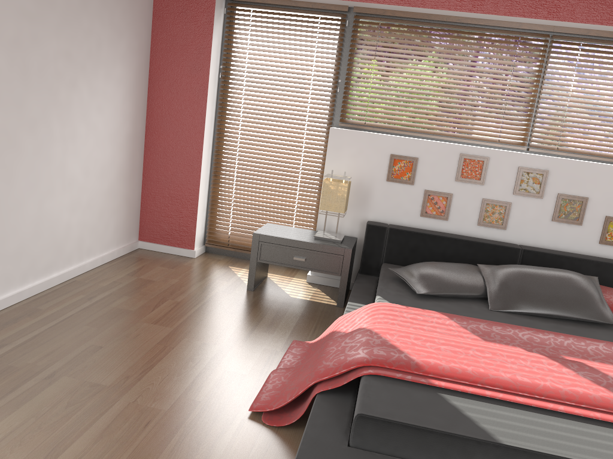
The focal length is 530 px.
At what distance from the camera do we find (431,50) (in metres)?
3.93

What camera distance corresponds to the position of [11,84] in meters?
2.78

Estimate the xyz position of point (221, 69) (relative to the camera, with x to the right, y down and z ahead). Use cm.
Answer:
(-69, -129, 428)

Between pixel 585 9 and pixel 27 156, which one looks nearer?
pixel 27 156

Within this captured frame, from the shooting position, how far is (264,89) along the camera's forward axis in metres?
4.28

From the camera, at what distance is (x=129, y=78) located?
12.8ft

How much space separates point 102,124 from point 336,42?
1830 mm

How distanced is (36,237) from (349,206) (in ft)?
6.92

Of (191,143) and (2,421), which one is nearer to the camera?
(2,421)

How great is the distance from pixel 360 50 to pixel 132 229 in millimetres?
2303

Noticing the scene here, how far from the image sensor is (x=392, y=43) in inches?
159

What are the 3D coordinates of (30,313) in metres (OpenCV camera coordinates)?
(-1.53, 0.47, 2.95)

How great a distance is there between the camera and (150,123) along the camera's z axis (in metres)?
4.26

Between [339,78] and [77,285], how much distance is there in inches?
95.4

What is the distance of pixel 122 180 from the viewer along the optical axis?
160 inches

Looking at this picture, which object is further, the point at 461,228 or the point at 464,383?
the point at 461,228

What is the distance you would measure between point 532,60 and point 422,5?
0.90 m

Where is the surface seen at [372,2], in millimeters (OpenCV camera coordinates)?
(468, -1620, 3786)

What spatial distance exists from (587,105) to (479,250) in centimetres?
136

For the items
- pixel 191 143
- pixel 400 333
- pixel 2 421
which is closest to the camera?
pixel 2 421

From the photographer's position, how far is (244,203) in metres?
4.42

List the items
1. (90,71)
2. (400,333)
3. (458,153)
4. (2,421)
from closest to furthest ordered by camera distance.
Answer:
(2,421) < (400,333) < (90,71) < (458,153)

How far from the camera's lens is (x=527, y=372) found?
2.17 m
